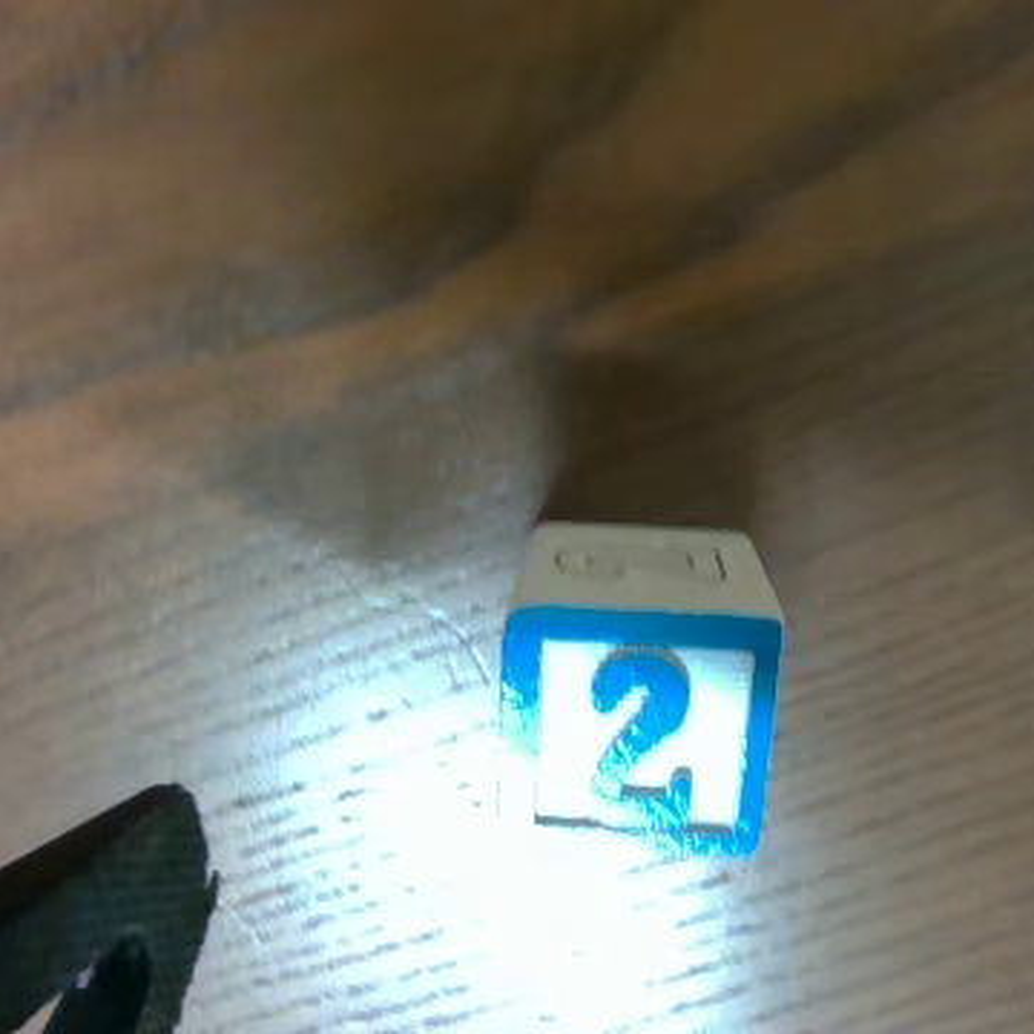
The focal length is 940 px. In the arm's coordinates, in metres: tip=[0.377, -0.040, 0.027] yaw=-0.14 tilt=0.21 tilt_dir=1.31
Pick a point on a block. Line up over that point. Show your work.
Block: pixel (644, 621)
Going straight down, the gripper lands at: (628, 805)
Offset right in the picture ≈ 0.001 m
Offset up in the picture ≈ 0.021 m
Picture right, in the arm's axes = (cos(yaw), sin(yaw)) = (cos(-0.14), sin(-0.14)) = (0.990, -0.140)
Picture up, in the arm's axes = (-sin(yaw), cos(yaw)) = (0.140, 0.990)
Move = offset right × picture right + offset up × picture up = 0.001 × (0.990, -0.140) + 0.021 × (0.140, 0.990) = (0.004, 0.021) m
Goal = tip + move = (0.377, -0.040) + (0.004, 0.021) = (0.381, -0.019) m
Length of the move = √(0.004² + 0.021²) = 0.021 m
Lined up before the move (within 0.02 m)? 0.021 ≥ 0.02, so no
